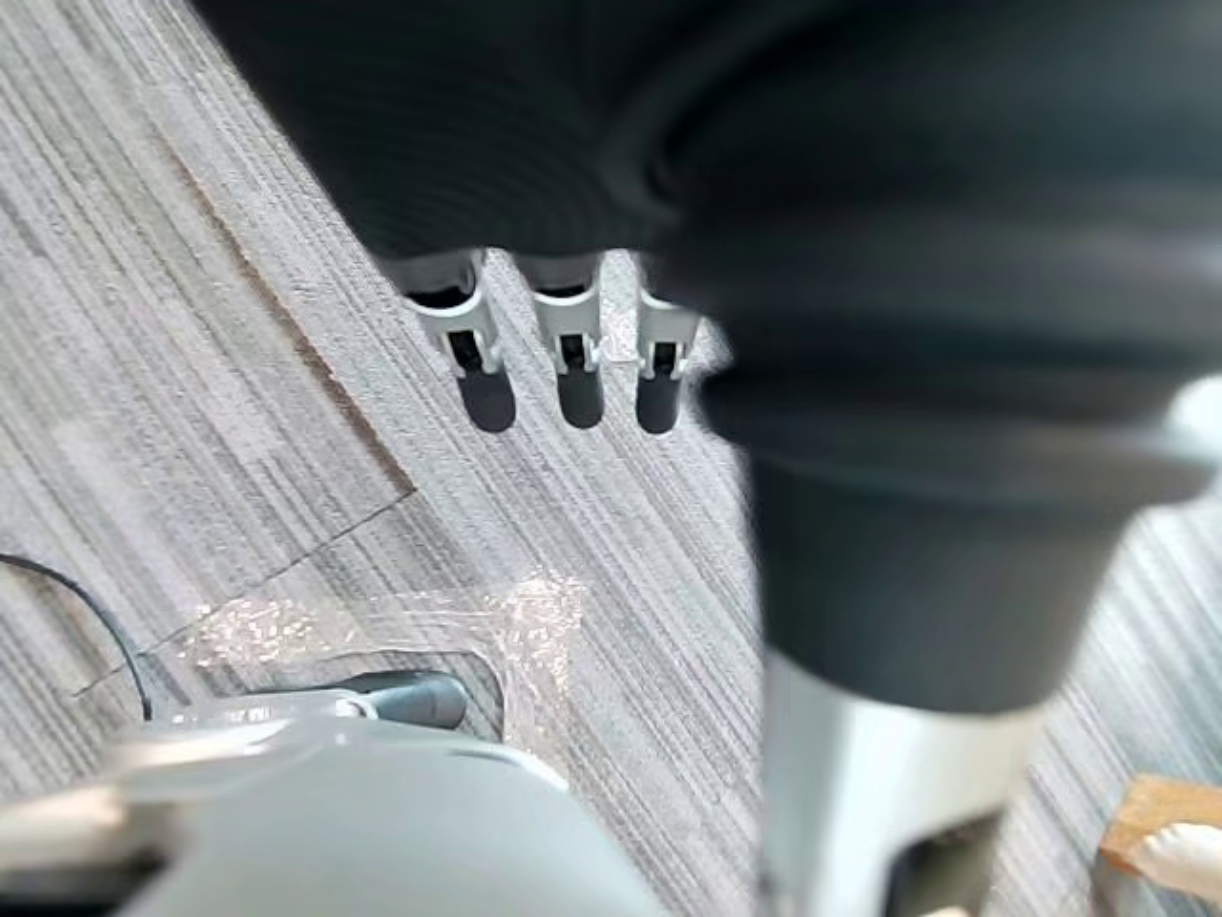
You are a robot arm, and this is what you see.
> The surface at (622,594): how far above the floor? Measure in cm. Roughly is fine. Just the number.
0
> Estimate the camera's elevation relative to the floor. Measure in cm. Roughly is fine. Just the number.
57
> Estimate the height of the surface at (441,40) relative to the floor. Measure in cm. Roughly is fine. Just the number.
51
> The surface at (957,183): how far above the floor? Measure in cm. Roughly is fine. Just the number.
53
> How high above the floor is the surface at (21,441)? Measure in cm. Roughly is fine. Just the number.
0
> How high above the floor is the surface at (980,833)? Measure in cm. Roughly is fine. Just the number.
50
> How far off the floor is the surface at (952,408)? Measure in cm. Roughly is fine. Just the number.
52
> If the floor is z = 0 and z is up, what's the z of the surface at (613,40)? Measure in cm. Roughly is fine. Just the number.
52
